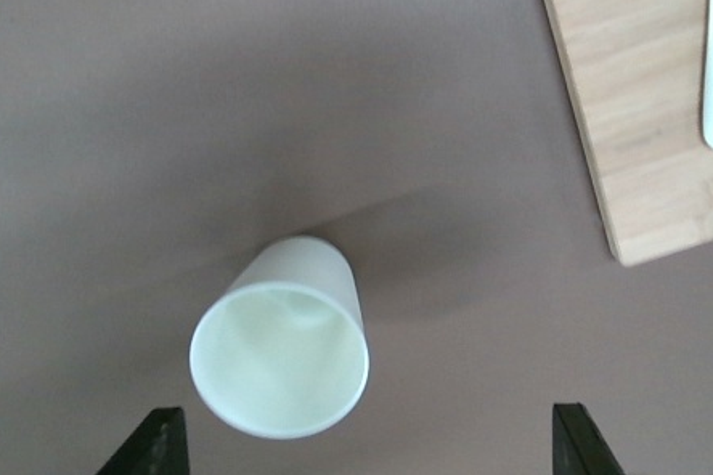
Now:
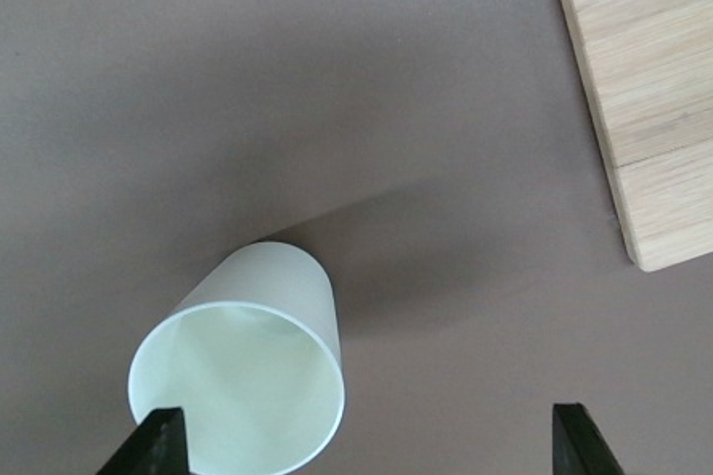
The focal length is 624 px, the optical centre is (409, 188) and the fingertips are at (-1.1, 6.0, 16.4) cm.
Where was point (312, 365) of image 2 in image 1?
[338, 342]
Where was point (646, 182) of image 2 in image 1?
[626, 188]
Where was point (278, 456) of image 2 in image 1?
[309, 414]
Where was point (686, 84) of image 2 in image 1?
[659, 105]
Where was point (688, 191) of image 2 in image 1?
[662, 196]
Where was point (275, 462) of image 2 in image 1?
[306, 420]
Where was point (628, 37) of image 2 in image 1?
[610, 65]
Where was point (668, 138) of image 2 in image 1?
[644, 151]
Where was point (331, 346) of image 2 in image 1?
[357, 323]
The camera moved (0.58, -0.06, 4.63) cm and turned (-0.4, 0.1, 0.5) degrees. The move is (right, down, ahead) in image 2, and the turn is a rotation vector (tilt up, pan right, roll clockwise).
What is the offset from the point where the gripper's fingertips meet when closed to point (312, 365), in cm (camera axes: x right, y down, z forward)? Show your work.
Same point in image 1: (338, 342)
Lens distortion: small
With the camera's turn undone = (338, 342) rotated by (0.4, -0.1, -0.5) degrees = (338, 338)
Disparity in y = 338 − 365 = -27 px
Pixels from centre = 338 − 188 = 150 px
Depth = (focal length × move down − pixels from centre × move ahead) ÷ disparity = (624 × (-0.06) − 150 × 4.63) ÷ (-27) = (-37.44 − 694.5) ÷ (-27) = -731.94 ÷ (-27) = 27.1 cm
Right of the camera = (x − centre x) × depth ÷ focal length = (312 − 409) × 27.1 ÷ 624 = -4.2 cm
Down from the camera = (y − centre y) × depth ÷ focal length = (365 − 188) × 27.1 ÷ 624 = 7.7 cm
From the fingertips = (right, down, depth) − fingertips = (-4.2, 7.7, 27.1) − (-1.1, 6.0, 16.4) = (-3.1, 1.7, 10.7) cm
Between the fingers? no
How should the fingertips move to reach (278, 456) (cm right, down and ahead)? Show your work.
Same point in image 1: (309, 414)
Lens distortion: small
With the camera's turn undone = (309, 414) rotated by (0.4, -0.1, -0.5) degrees = (310, 410)
Disparity in y = 410 − 456 = -46 px
Pixels from centre = 410 − 188 = 222 px
Depth = (focal length × move down − pixels from centre × move ahead) ÷ disparity = (624 × (-0.06) − 222 × 4.63) ÷ (-46) = (-37.44 − 1027.86) ÷ (-46) = -1065.3 ÷ (-46) = 23.2 cm
Right of the camera = (x − centre x) × depth ÷ focal length = (278 − 409) × 23.2 ÷ 624 = -4.9 cm
Down from the camera = (y − centre y) × depth ÷ focal length = (456 − 188) × 23.2 ÷ 624 = 10.0 cm
From the fingertips = (right, down, depth) − fingertips = (-4.9, 10.0, 23.2) − (-1.1, 6.0, 16.4) = (-3.8, 4.0, 6.8) cm
Between the fingers? no
